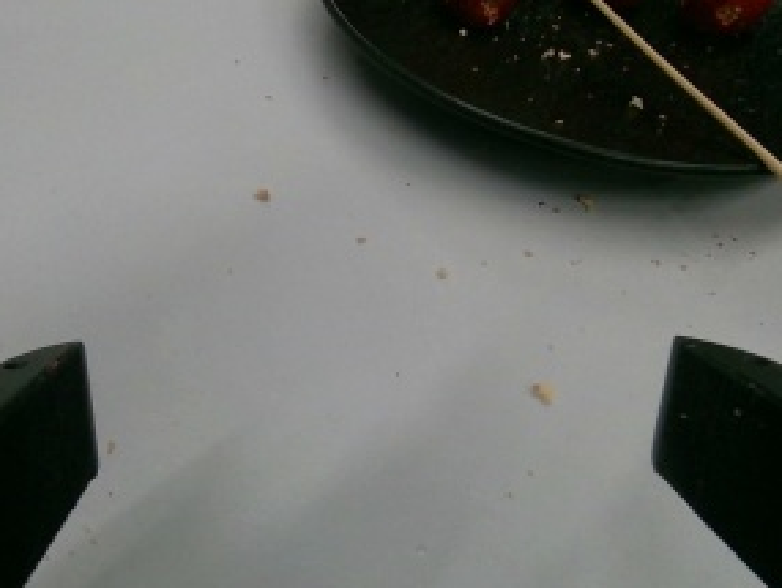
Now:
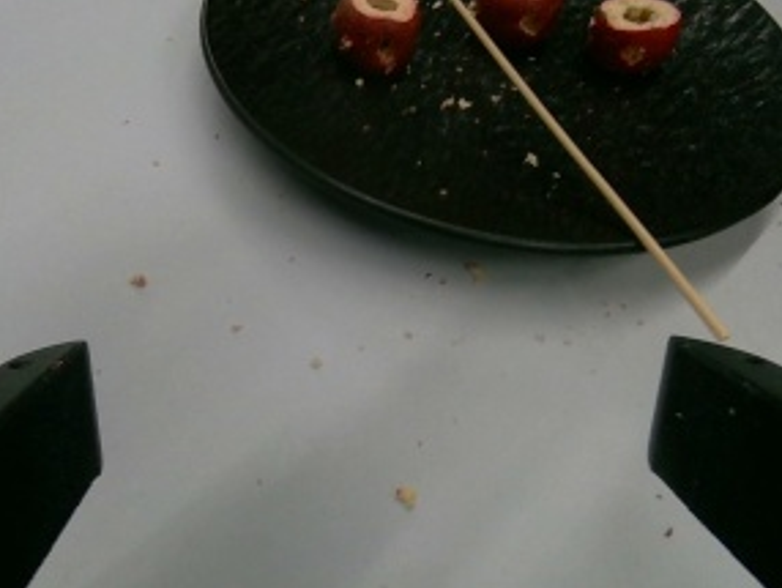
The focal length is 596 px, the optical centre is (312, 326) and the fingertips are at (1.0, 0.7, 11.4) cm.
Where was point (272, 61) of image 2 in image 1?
[381, 8]
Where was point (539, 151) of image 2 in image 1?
[642, 95]
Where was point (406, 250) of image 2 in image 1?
[518, 181]
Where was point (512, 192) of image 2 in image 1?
[623, 127]
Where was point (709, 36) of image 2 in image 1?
out of view
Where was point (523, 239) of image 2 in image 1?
[648, 158]
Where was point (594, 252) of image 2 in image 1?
[716, 173]
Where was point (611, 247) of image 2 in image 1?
[733, 169]
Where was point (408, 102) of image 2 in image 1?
[510, 52]
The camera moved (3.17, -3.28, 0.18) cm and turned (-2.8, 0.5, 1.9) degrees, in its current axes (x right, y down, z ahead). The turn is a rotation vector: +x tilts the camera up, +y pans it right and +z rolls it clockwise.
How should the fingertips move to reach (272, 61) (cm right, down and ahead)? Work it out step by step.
In image 1: (381, 8)
Lens distortion: small
Corrected for the turn = (381, 8) rotated by (2.8, -0.5, -1.9) degrees = (366, -32)
Shift in x = 366 - 272 = 94 px
Pixels from centre = 366 - 312 = 54 px
Depth = (focal length × move right - pixels from centre × move ahead) / shift = (596 × 3.17 - 54 × 0.18) / 94 = (1889.32 - 9.72) / 94 = 1879.6 / 94 = 20.0 cm
Right of the camera = (x - centre x) × depth / focal length = (272 - 312) × 20.0 / 596 = -1.3 cm
Down from the camera = (y - centre y) × depth / focal length = (61 - 326) × 20.0 / 596 = -8.9 cm
Offset = (right, down, depth) - fingertips = (-1.3, -8.9, 20.0) - (1.0, 0.7, 11.4) = (-2.3, -9.6, 8.6) cm
Between the fingers? no
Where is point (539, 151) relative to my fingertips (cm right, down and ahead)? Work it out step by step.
In image 1: (642, 95)
Lens distortion: small
Corrected for the turn = (642, 95) rotated by (2.8, -0.5, -1.9) degrees = (634, 51)
Shift in y = 51 - 151 = -100 px
Pixels from centre = 51 - 326 = -275 px
Depth = (focal length × move down - pixels from centre × move ahead) / shift = (596 × (-3.28) - (-275) × 0.18) / (-100) = (-1954.88 - (-49.5)) / (-100) = -1905.38 / (-100) = 19.1 cm
Right of the camera = (x - centre x) × depth / focal length = (539 - 312) × 19.1 / 596 = 7.3 cm
Down from the camera = (y - centre y) × depth / focal length = (151 - 326) × 19.1 / 596 = -5.6 cm
Offset = (right, down, depth) - fingertips = (7.3, -5.6, 19.1) - (1.0, 0.7, 11.4) = (6.3, -6.3, 7.7) cm
Between the fingers? no
